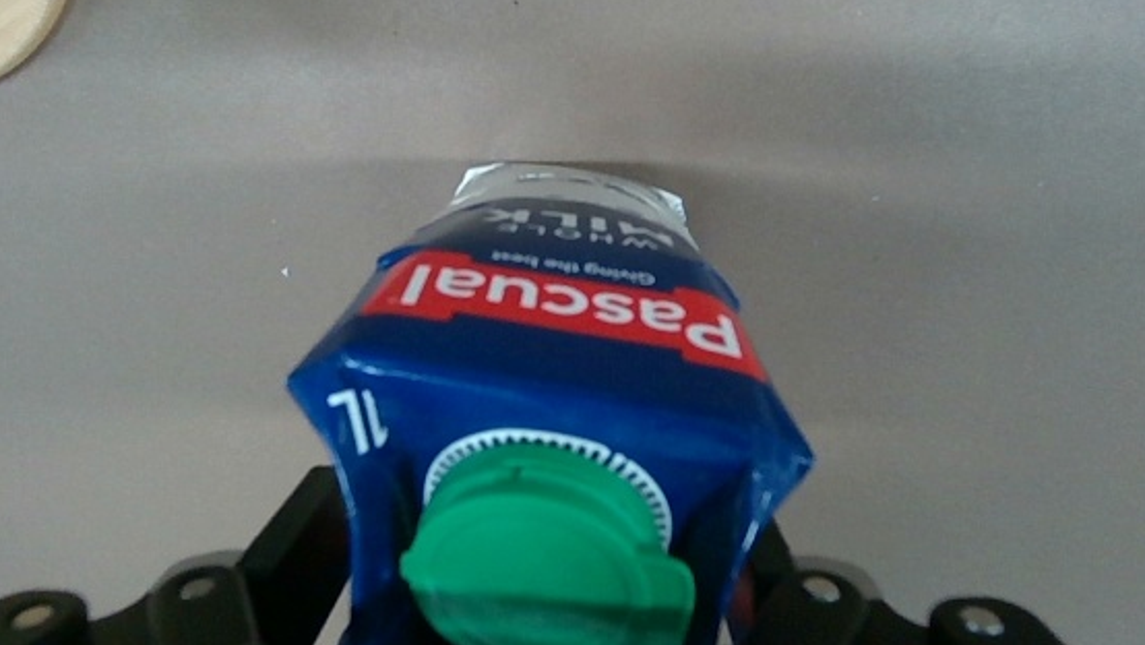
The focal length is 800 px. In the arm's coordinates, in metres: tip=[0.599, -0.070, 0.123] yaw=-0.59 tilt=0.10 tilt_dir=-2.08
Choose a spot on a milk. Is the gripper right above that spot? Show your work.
Milk: at (554, 364)
Spot straight below the gripper: (549, 333)
Offset right in the image ≈ 0.008 m
Offset up in the image ≈ 0.055 m (measured in the arm's xy plane; from this camera angle, the point appears below the landing spot)
Image right, in the arm's axes = (cos(yaw), sin(yaw)) = (cos(-0.59), sin(-0.59)) = (0.831, -0.556)
Image up, in the arm's axes = (-sin(yaw), cos(yaw)) = (0.556, 0.831)
Move = offset right · image right + offset up · image up = 0.008 · (0.831, -0.556) + 0.055 · (0.556, 0.831) = (0.037, 0.041) m
New position = tip + move = (0.599, -0.070) + (0.037, 0.041) = (0.636, -0.029) m
Distance to move = √(0.037² + 0.041²) = 0.055 m
Lined up (within 0.02 m)? 0.055 ≥ 0.02, so no
